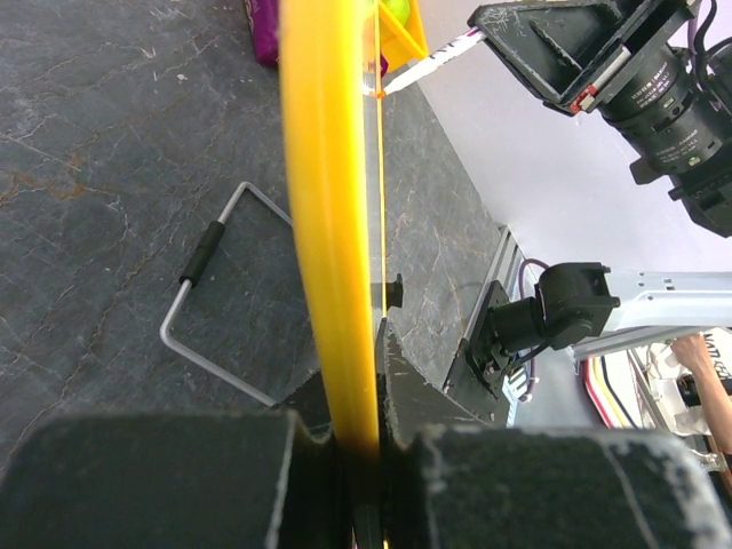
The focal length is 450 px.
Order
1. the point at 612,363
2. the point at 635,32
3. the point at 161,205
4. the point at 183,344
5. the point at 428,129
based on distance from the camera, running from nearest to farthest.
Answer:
the point at 183,344, the point at 161,205, the point at 635,32, the point at 428,129, the point at 612,363

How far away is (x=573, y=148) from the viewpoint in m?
0.731

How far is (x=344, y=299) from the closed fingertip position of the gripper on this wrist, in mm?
94

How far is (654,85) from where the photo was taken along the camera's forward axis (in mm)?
307

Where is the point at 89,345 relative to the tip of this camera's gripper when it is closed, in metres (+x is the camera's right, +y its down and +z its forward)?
(-0.133, 0.014, 0.063)

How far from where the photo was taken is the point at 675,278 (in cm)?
50.0

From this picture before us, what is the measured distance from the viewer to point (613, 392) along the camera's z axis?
942 millimetres

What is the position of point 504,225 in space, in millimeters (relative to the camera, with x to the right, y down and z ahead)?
(246, -93, 835)

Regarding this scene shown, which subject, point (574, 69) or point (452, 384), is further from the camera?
point (452, 384)

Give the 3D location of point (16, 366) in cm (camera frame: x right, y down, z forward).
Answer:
(-15.1, 3.8, 18.8)

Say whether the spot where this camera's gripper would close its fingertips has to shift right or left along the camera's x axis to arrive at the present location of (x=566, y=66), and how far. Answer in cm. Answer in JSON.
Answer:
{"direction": "right", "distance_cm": 13.6}

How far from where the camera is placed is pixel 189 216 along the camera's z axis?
0.933 ft

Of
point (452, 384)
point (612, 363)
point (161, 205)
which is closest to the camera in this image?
point (161, 205)

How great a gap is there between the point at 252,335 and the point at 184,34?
0.785 ft

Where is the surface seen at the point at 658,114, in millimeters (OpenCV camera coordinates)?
(206, -116, 320)

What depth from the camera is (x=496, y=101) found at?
29.04 inches

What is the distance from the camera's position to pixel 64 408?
19.5 cm

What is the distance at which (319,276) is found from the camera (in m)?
0.055

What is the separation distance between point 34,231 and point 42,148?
0.159 ft

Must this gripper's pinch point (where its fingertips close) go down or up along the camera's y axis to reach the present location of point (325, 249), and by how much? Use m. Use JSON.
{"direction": "up", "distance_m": 0.022}

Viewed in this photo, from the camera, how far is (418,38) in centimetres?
62.6

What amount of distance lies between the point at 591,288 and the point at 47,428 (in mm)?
547

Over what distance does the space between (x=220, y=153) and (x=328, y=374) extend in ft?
0.984

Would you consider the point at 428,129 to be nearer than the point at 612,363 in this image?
Yes

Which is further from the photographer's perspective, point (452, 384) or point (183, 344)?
point (452, 384)

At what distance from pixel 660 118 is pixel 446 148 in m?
0.435

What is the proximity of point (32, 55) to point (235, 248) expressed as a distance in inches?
5.91
